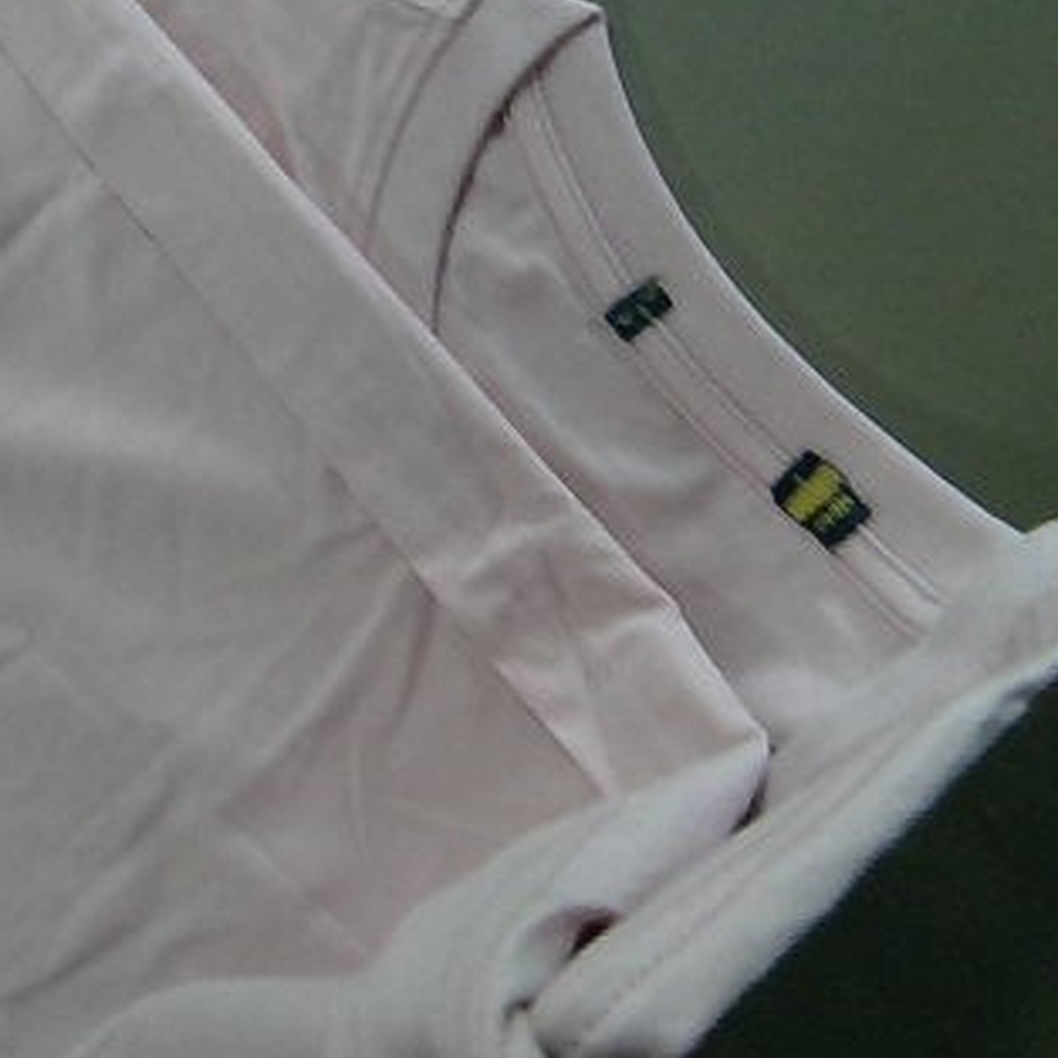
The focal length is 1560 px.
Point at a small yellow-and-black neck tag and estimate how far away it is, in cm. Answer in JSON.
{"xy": [816, 491], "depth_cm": 28.7}
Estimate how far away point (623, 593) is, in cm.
29.2
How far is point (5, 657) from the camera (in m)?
0.345
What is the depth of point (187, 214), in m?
0.330
